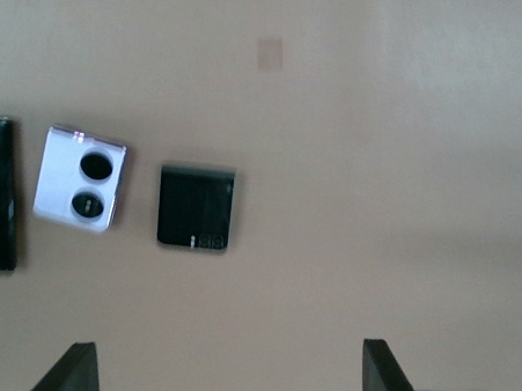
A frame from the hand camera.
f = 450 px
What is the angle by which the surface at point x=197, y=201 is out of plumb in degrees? 89
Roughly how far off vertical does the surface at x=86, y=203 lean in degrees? 88
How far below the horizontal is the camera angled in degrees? 75
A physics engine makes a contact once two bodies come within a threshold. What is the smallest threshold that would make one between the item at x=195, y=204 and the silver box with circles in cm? 3.5
